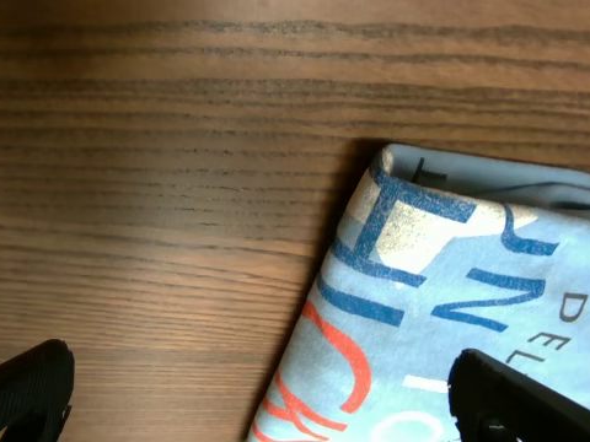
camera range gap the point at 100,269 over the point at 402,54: 0.021 metres.
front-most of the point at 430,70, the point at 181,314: The point at 430,70.
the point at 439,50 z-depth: 0.140 metres.
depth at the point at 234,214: 0.158 metres.
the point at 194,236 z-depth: 0.160 metres.
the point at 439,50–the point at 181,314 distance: 0.151 metres.
